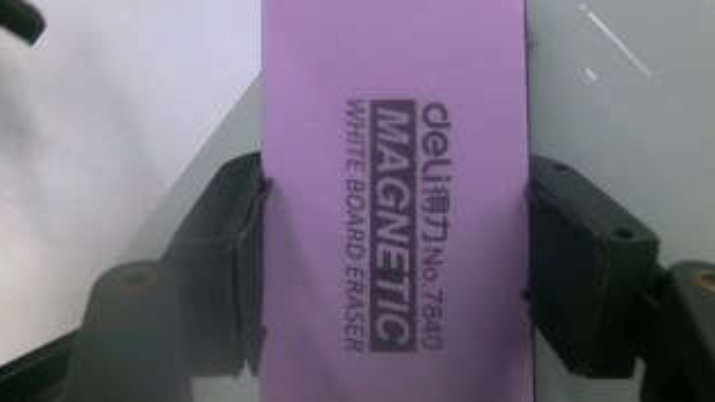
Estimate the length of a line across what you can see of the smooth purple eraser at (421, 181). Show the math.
Physical span ≈ 4.4 cm
Endpoints: (275, 181), (525, 181)
Apparent span = 525 − 275 = 250 px
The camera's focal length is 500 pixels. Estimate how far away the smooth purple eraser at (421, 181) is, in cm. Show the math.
Distance = focal length × physical span ÷ apparent span = 500 × 4.4 ÷ 250 = 8.8 cm
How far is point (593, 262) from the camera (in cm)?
6.8
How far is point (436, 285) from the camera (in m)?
0.09
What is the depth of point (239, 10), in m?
0.43
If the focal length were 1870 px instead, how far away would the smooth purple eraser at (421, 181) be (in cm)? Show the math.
Distance = focal length × physical span ÷ apparent span = 1870 × 4.4 ÷ 250 = 32.9 cm
